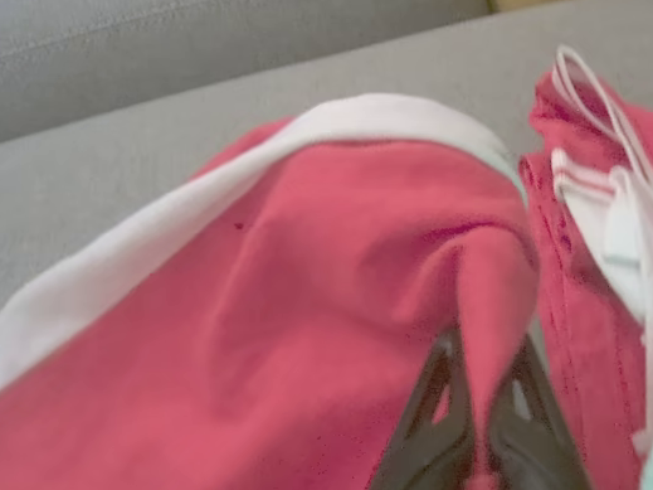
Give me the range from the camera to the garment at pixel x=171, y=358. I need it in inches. about 5.5 in
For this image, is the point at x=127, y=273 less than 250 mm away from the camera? yep
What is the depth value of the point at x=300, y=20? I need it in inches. about 19.3 in
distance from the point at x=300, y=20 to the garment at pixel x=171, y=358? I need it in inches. about 15.7 in
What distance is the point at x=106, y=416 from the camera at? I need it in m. about 0.143 m
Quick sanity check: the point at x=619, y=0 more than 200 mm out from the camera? yep
